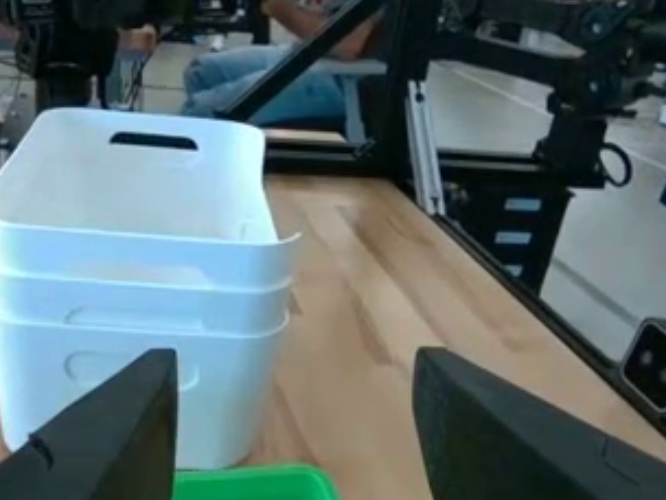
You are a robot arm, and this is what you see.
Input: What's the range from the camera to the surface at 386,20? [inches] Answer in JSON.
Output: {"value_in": 30.4}
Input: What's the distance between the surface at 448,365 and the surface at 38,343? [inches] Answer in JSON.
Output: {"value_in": 9.1}
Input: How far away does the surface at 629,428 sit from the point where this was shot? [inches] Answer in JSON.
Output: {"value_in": 17.2}
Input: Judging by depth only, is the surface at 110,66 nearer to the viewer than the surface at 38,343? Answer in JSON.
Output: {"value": false}
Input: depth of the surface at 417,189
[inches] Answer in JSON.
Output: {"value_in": 30.1}
